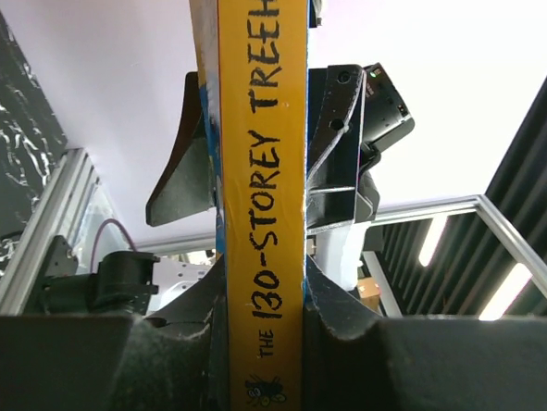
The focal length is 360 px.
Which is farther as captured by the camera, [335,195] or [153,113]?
[153,113]

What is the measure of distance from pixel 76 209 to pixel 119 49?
281 millimetres

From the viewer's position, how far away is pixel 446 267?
3.134 m

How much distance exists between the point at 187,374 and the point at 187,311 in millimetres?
27

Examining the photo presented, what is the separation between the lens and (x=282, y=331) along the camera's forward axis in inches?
3.66

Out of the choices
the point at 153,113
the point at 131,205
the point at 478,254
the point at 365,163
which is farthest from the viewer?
the point at 478,254

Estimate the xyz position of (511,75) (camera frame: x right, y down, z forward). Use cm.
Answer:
(48.0, -26.2, 71.5)

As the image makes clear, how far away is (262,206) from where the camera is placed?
86 mm

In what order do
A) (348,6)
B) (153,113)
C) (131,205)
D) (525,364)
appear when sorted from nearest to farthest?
(525,364)
(348,6)
(153,113)
(131,205)

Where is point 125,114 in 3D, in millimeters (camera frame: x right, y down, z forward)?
(-267, -165, 651)

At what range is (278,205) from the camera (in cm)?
8.6

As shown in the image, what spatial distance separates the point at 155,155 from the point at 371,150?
1.668 ft

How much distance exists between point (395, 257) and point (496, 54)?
327.9 cm

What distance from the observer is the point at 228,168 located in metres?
0.084

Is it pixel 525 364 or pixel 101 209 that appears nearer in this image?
pixel 525 364

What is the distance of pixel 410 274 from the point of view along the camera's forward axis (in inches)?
142.10

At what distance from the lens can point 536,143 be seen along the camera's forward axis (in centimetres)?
210.5

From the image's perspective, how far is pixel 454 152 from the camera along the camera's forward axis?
83.9 centimetres

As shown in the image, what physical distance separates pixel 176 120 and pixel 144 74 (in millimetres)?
101

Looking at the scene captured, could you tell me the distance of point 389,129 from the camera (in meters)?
0.320

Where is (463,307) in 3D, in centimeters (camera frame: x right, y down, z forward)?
(161.4, 87.0, 302.9)

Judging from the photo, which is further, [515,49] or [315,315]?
[515,49]

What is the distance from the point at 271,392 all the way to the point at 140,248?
0.861 m
